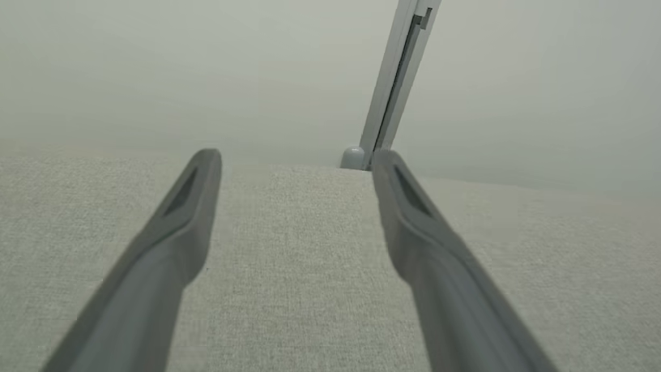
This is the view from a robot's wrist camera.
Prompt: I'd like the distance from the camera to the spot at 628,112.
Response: Somewhere near 76.5 cm.

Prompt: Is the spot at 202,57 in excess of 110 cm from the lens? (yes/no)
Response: no

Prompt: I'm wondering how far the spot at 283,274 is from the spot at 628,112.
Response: Just about 79.3 cm.

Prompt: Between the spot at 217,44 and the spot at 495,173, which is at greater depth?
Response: The spot at 495,173 is further away.

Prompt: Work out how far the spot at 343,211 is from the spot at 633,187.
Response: Estimated: 81.1 cm.

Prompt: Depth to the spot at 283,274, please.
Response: Close to 29.3 cm.

